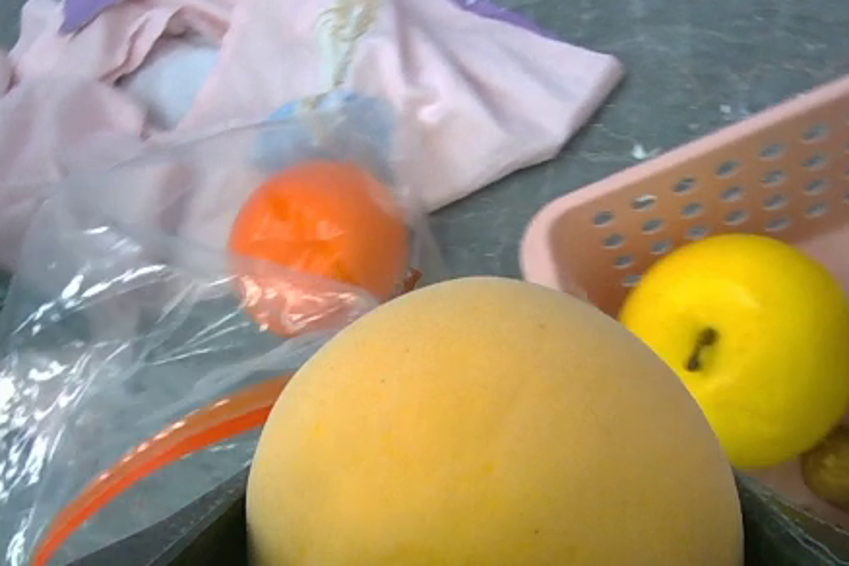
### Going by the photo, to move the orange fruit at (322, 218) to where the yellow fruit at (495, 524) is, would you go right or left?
Right

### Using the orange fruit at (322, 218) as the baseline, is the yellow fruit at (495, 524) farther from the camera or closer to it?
Closer

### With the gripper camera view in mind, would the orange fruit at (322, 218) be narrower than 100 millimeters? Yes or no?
Yes

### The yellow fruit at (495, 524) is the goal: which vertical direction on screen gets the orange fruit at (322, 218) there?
Down

